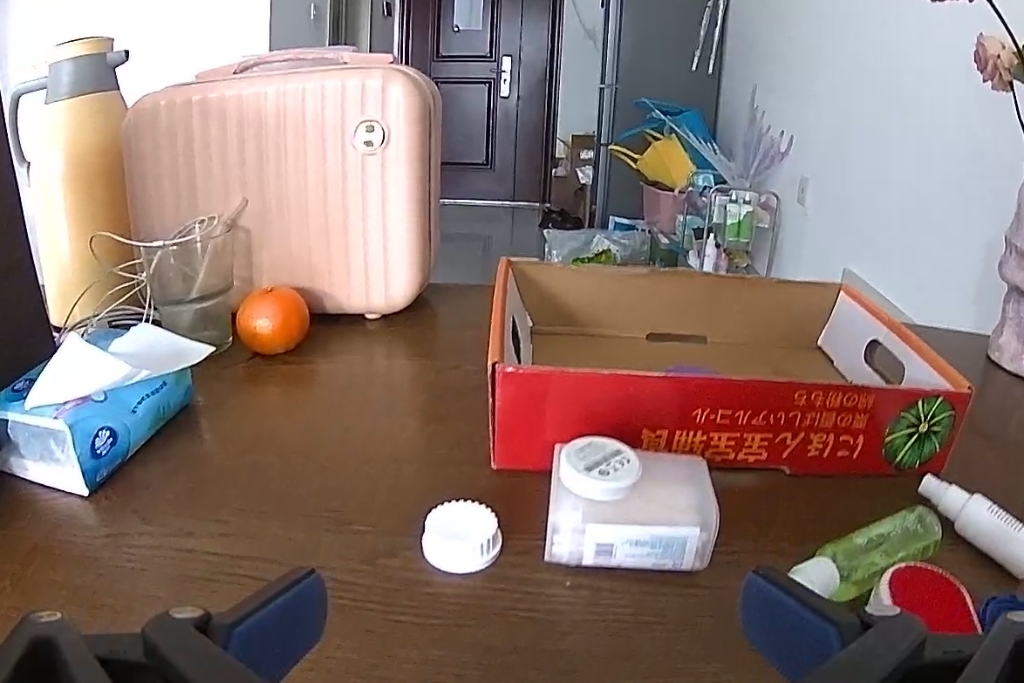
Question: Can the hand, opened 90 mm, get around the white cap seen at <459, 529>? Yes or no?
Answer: Yes.

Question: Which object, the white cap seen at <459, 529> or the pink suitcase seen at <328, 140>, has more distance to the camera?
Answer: The pink suitcase.

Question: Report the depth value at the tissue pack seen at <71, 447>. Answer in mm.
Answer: 321 mm.

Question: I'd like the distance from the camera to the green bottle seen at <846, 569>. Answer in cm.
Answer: 29 cm.

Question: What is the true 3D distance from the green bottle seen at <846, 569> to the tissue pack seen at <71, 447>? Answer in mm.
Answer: 438 mm.

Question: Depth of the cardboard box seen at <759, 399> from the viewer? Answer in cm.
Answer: 37 cm.

